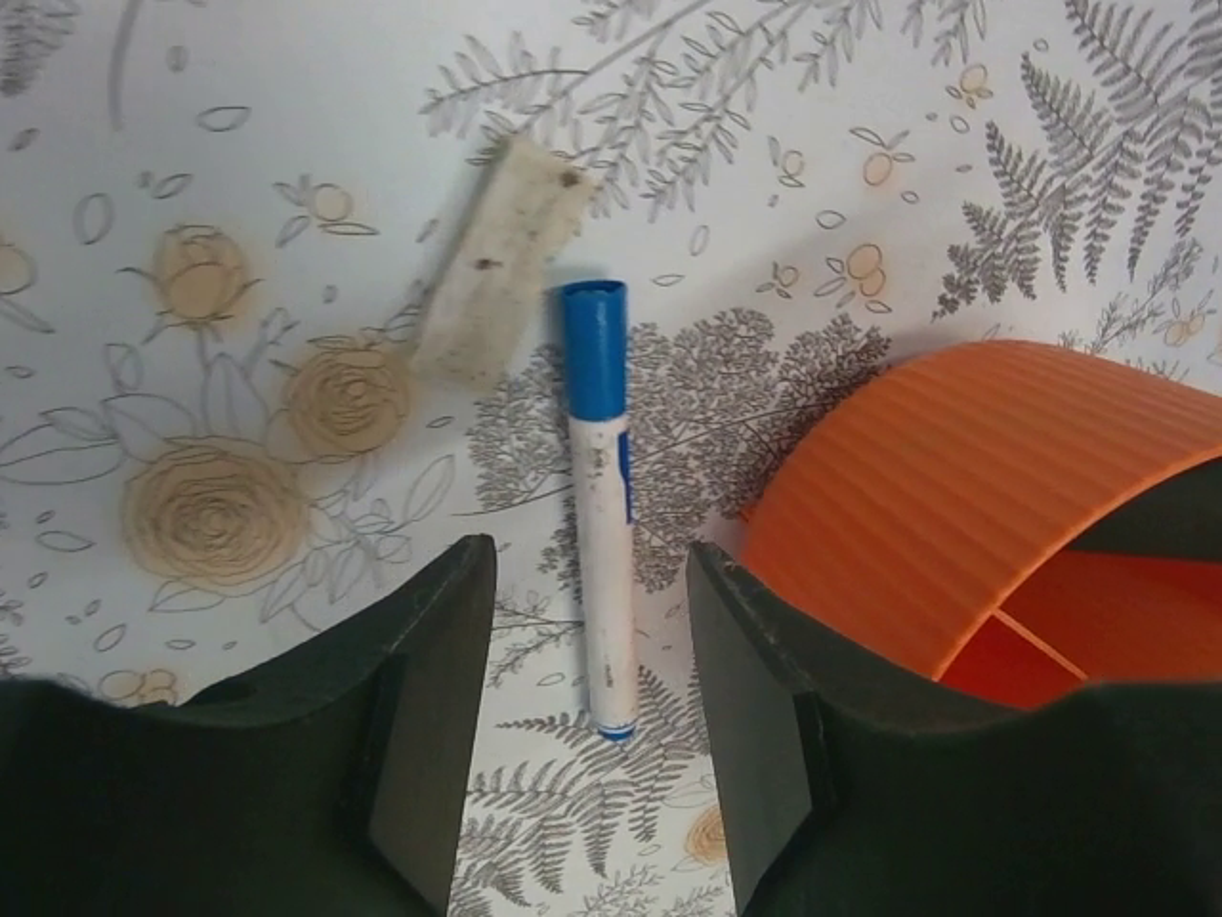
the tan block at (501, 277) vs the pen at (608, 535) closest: tan block
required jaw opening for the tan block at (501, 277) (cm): 2.1
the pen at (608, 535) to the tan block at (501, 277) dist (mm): 77
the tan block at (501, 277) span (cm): 5.2
